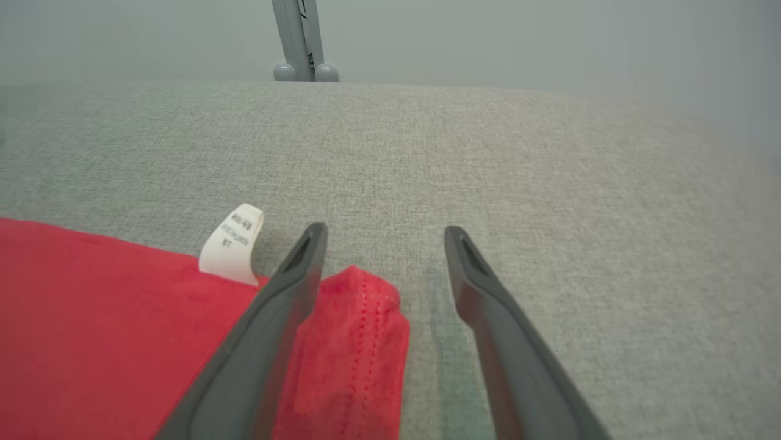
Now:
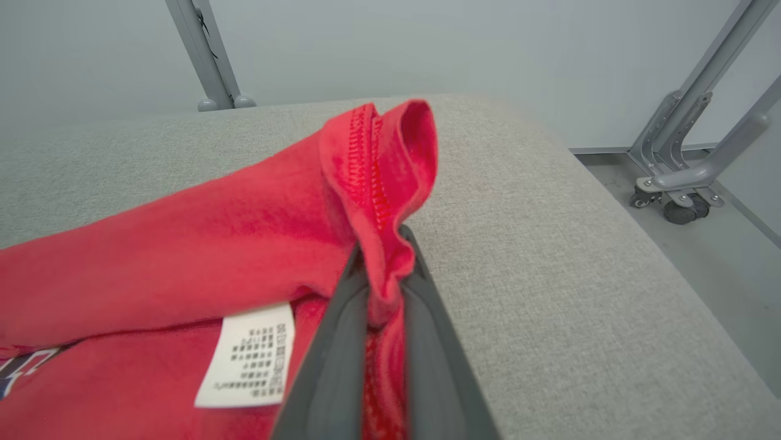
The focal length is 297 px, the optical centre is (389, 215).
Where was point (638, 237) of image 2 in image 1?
out of view
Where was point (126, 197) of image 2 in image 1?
[192, 214]
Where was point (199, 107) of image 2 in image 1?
[275, 73]
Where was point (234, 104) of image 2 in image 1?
[315, 72]
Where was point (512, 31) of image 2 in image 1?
[679, 23]
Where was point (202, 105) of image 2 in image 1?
[278, 70]
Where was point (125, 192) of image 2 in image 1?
[191, 204]
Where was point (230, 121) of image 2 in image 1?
[337, 103]
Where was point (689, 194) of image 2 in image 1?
out of view
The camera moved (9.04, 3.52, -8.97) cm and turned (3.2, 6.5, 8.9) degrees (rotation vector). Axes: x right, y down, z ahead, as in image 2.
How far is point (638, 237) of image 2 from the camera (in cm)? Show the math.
Same point in image 1: out of view, so can't triangulate
Depth ≈ 21.3 cm
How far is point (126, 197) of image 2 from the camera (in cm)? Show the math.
Same point in image 1: (192, 214)
Lens distortion: small
Without the rotation = (192, 214) rotated by (-3.2, -6.5, -8.9) degrees = (142, 267)
Parallax in y = 267 − 197 = 70 px
Pixels from centre = 267 − 215 = 52 px
Depth = (focal length × move down − pixels from centre × move ahead) / parallax = (297 × 3.52 − 52 × (-8.97)) / 70 = (1045.44 − (-466.44)) / 70 = 1511.88 / 70 = 21.6 cm
